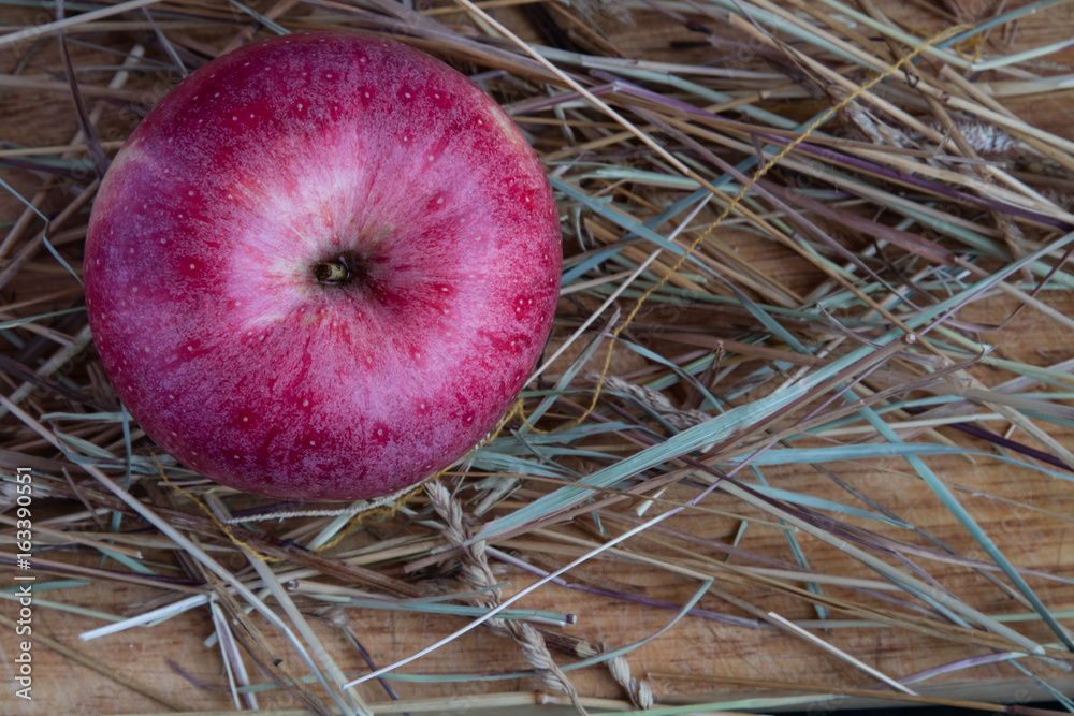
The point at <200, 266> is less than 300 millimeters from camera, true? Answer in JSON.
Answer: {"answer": true}
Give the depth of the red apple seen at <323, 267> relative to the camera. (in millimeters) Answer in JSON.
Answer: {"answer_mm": 149}
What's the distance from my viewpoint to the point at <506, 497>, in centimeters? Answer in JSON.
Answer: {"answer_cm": 20.9}
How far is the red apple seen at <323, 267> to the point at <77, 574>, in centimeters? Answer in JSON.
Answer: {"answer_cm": 10.6}
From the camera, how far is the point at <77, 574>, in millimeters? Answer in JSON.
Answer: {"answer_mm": 204}
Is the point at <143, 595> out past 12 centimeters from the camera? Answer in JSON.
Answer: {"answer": true}
